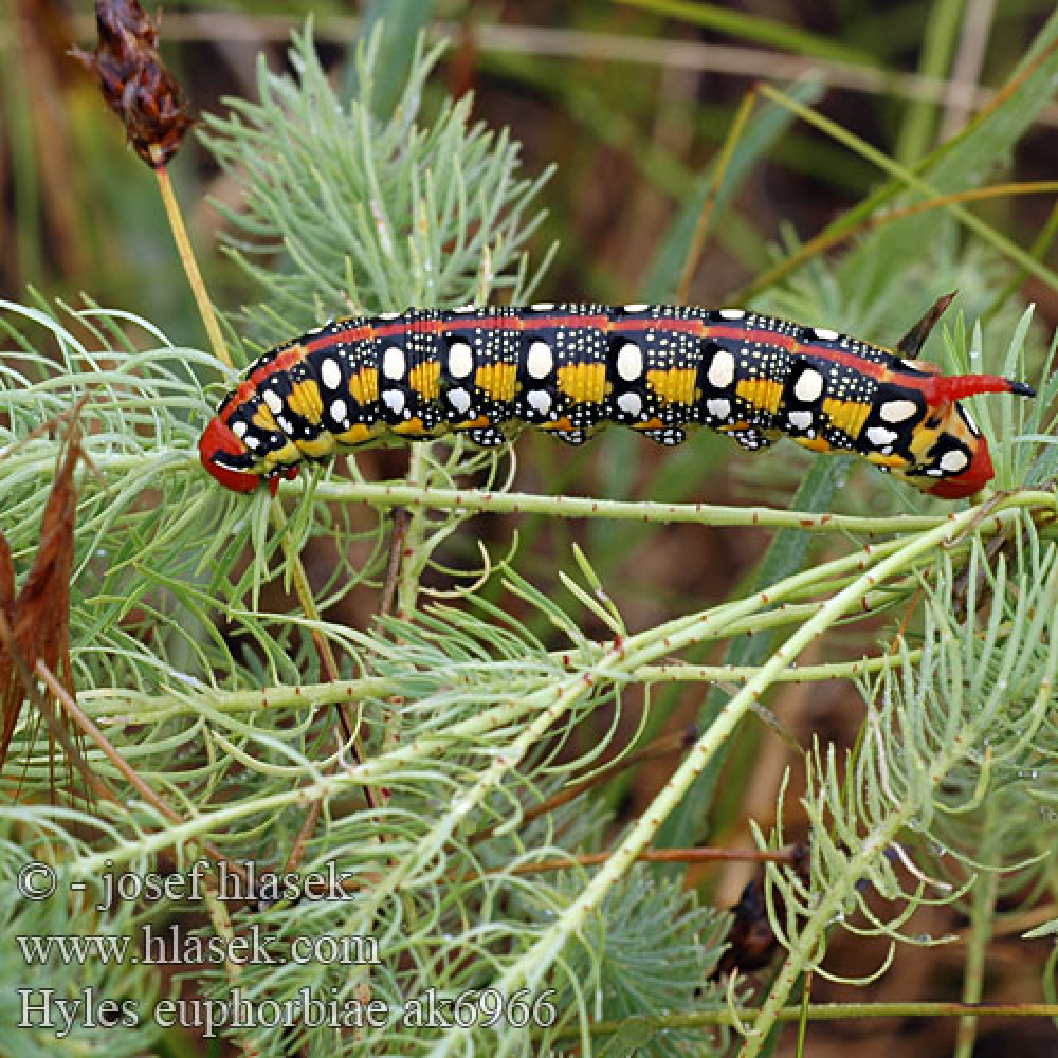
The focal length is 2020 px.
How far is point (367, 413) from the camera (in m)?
0.211
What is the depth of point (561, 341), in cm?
21.5
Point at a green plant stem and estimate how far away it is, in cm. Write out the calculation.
Pixel: (386, 688)
Opposite edges: (87, 707), (919, 650)
Size in pixels = sqrt((919 - 87)^2 + (707 - 650)^2) = 834 px
Physical size: about 7.6 cm
Distance = focal length * physical size / size in pixels = 2020 * 7.6 / 834 = 18.4 cm
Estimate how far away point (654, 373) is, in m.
0.216
